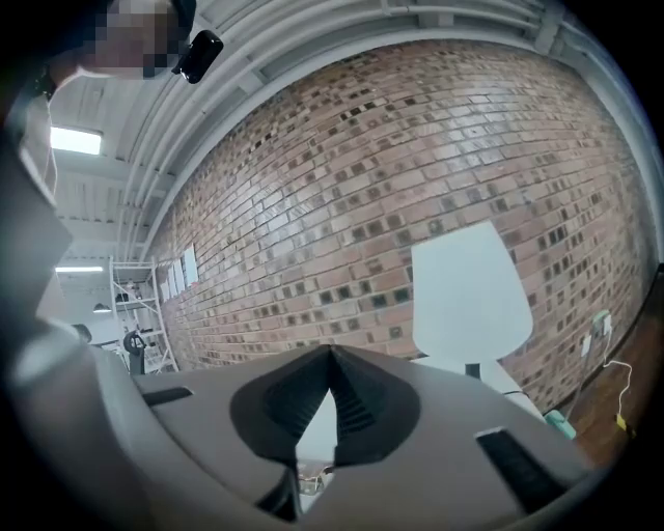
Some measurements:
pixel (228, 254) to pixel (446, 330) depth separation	0.577 m
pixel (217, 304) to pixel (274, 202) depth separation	0.155 m
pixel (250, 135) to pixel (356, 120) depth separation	0.205 m
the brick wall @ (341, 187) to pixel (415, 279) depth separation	0.287 m
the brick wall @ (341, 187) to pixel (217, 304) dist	0.923 m
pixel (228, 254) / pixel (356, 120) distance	0.878 m
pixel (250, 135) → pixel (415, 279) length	1.113 m
